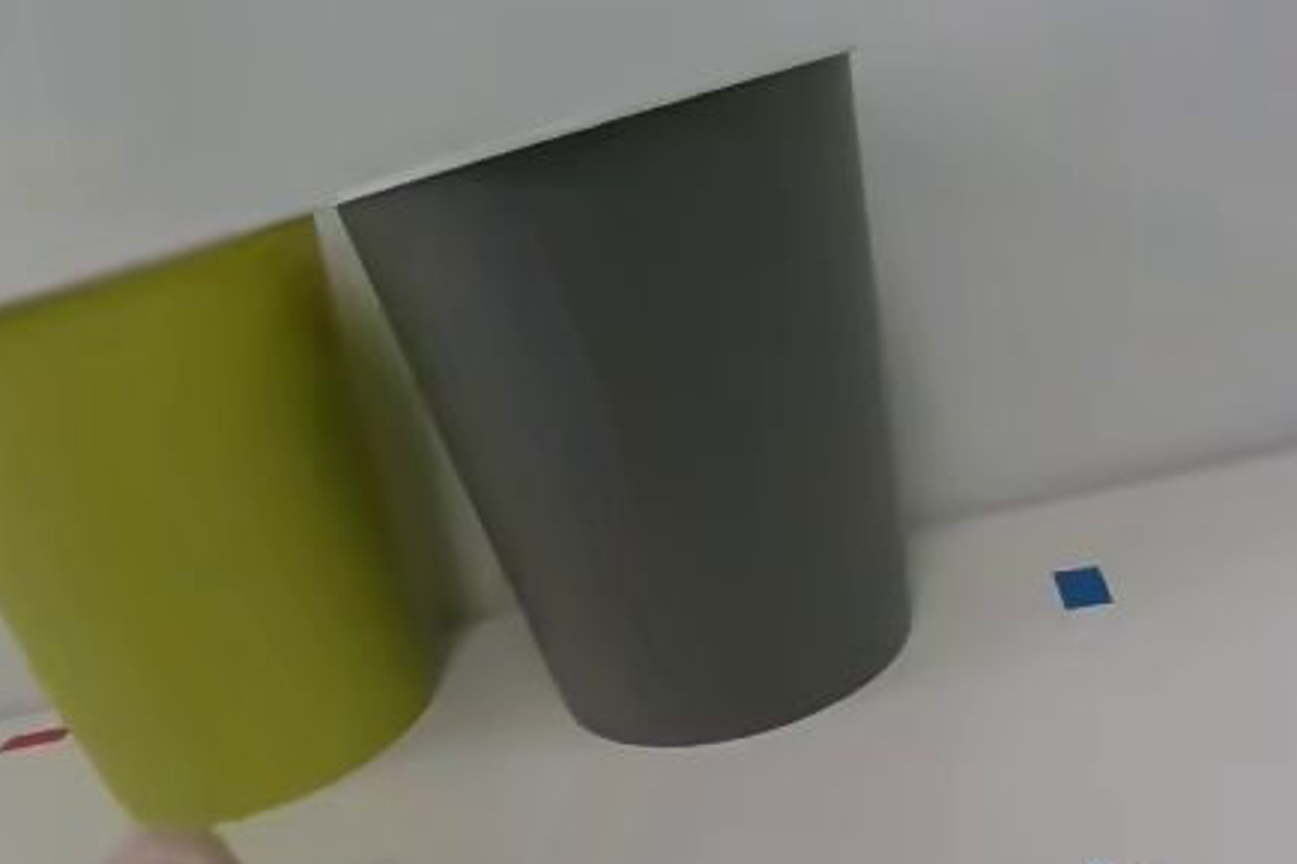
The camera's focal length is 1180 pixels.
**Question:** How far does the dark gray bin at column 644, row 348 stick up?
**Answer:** 22.0 cm.

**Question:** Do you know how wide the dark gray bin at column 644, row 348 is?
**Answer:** 16.3 cm.

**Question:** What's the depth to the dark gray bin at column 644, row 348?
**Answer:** 38.4 cm.

